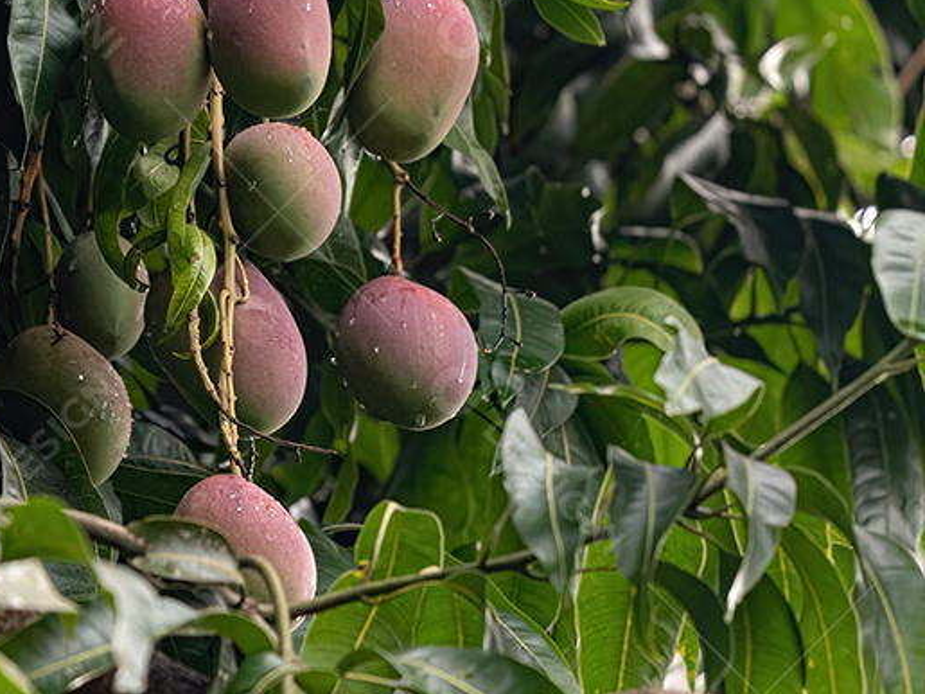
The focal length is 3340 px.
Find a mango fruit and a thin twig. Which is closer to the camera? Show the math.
Mango fruit: pixel (146, 49), depth ≈ 194.7 cm
Thin twig: pixel (406, 583), depth ≈ 160.7 cm
Compare the depths: 160.7 < 194.7
Closer: thin twig
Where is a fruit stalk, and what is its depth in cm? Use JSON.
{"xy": [225, 250], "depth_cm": 199.2}
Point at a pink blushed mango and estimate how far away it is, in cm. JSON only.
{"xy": [270, 36], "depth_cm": 193.6}
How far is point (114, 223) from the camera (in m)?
2.008
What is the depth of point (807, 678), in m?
1.868
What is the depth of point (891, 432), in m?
2.309
